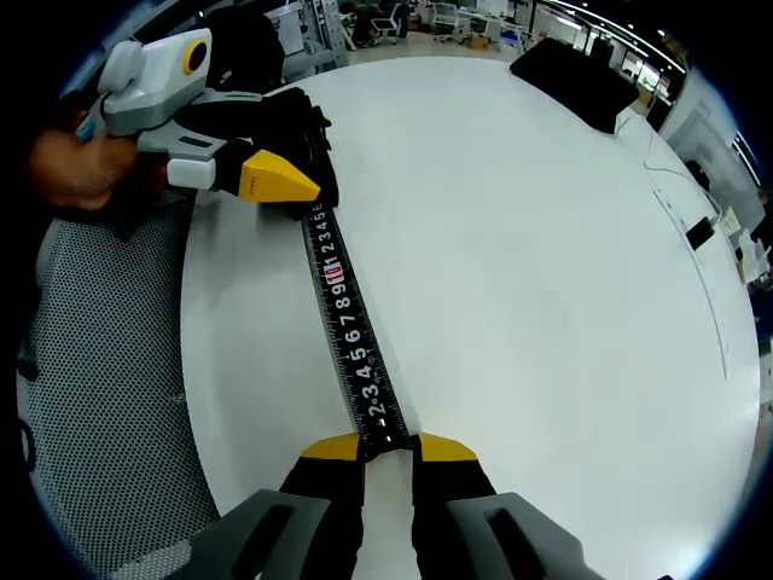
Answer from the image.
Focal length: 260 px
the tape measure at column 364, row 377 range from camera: 11.4 centimeters.
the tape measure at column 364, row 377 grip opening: 2.1 centimeters.
